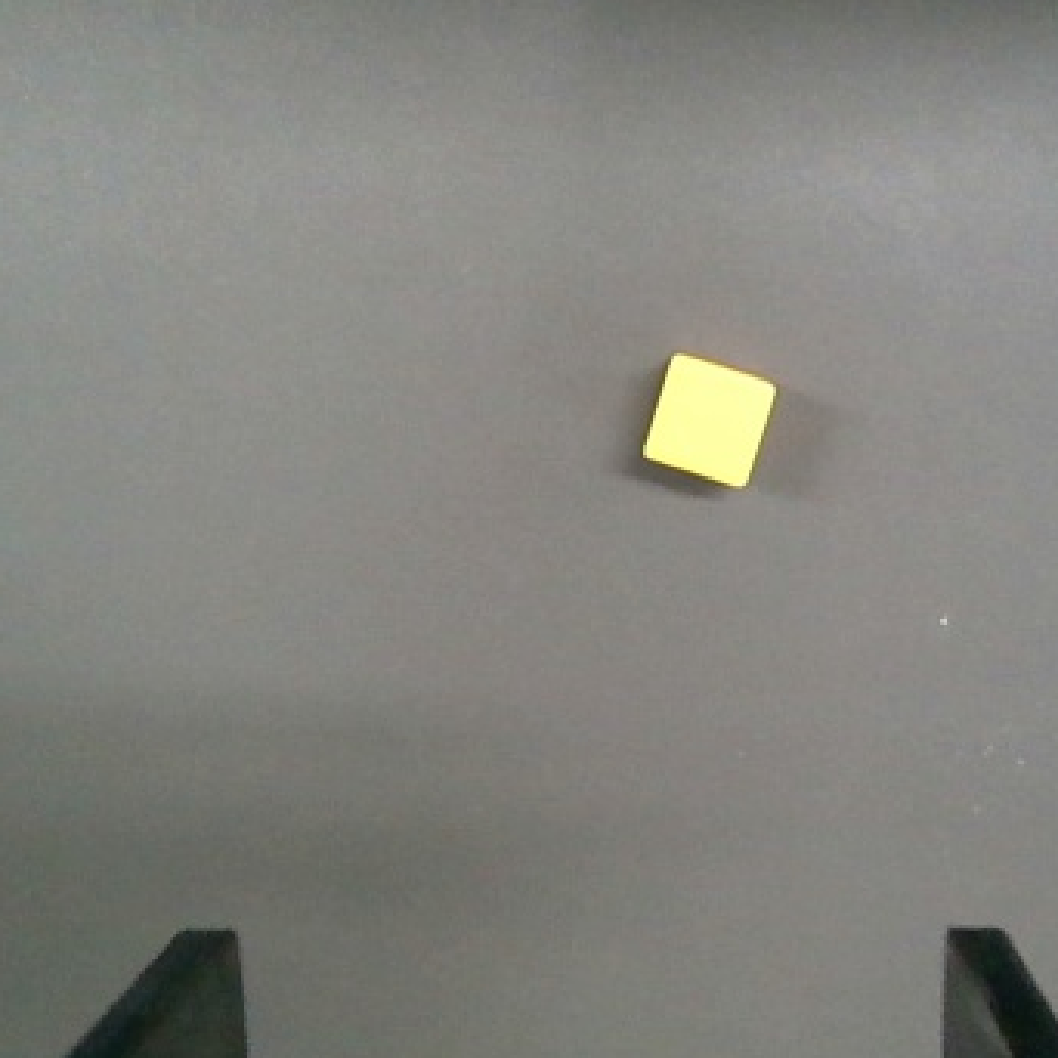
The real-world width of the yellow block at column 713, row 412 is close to 5 cm.
